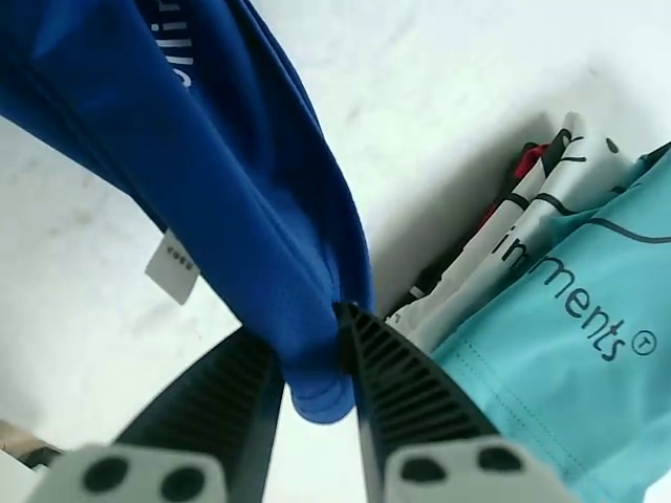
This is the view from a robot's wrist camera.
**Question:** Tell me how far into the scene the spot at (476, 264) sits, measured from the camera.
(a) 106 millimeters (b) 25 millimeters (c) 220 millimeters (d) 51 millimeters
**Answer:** (c) 220 millimeters

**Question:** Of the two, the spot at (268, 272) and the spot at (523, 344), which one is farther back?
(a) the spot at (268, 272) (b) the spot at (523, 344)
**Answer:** (b) the spot at (523, 344)

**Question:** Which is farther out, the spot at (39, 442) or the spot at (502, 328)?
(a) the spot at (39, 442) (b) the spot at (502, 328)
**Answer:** (a) the spot at (39, 442)

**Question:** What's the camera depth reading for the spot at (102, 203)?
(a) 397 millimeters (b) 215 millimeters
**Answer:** (b) 215 millimeters

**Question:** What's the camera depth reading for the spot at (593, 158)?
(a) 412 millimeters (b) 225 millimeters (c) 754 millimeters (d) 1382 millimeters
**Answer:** (b) 225 millimeters

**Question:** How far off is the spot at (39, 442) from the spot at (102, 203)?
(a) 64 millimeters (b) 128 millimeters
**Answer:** (b) 128 millimeters

